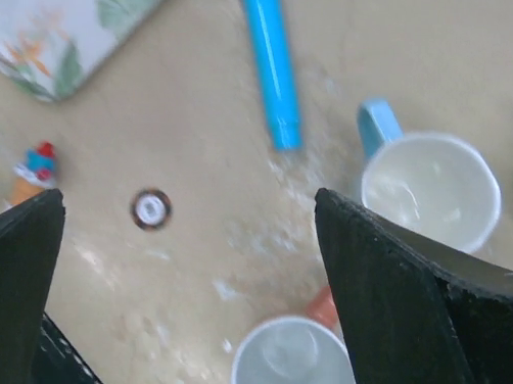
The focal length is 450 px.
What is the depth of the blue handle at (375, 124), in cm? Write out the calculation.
Real span ≈ 3.3 cm
Endpoints: (365, 101), (384, 144)
Apparent span = √((384 - 365)² + (144 - 101)²) = 47 px
Distance from the camera = focal length × real span / apparent span = 450 × 3.3 / 47 = 31.6 cm
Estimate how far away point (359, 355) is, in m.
0.109
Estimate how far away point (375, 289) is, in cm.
10.2
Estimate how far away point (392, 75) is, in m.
0.412
